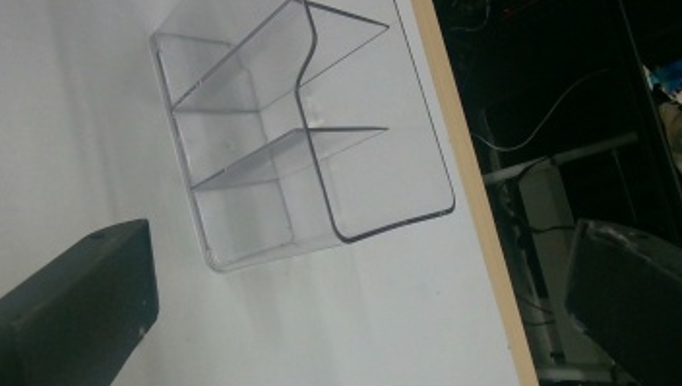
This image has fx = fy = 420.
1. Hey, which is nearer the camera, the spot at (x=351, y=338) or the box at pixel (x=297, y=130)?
box at pixel (x=297, y=130)
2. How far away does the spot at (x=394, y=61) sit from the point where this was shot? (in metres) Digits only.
0.19
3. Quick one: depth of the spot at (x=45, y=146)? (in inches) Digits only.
6
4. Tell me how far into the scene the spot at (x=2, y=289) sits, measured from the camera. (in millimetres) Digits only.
139
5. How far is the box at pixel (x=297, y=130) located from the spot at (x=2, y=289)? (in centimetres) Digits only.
12
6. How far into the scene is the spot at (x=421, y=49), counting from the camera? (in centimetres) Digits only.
43
